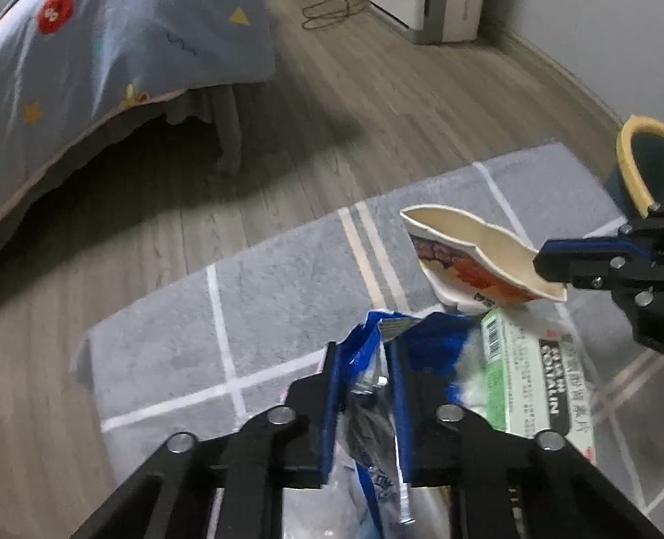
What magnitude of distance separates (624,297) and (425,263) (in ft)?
0.405

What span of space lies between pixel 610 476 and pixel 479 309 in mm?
178

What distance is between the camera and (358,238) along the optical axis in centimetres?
25.5

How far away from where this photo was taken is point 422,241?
180 mm

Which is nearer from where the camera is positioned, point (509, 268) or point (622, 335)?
point (509, 268)

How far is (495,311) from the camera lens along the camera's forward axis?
0.612 ft

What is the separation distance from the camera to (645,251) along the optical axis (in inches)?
3.77

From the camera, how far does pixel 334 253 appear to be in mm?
251

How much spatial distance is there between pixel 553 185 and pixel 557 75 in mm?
695

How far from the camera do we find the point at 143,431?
20.6cm

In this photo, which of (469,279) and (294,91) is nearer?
(469,279)

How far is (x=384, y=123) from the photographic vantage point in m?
0.637

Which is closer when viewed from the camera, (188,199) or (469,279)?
(469,279)

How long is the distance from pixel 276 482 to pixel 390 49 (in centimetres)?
100.2

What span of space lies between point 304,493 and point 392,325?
0.464 feet

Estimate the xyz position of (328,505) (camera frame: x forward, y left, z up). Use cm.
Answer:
(17.4, 0.6, -15.1)

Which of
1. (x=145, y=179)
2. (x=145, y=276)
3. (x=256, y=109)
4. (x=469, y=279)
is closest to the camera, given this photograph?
(x=469, y=279)

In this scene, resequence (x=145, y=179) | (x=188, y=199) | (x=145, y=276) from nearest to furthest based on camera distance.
1. (x=145, y=276)
2. (x=188, y=199)
3. (x=145, y=179)

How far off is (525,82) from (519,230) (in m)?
0.745

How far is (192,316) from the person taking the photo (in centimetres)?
24.2

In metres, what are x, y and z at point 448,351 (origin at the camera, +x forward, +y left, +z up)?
(0.157, -0.058, -0.042)

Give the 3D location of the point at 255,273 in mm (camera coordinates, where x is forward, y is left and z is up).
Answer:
(252, 59, -3)

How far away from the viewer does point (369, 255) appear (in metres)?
0.247
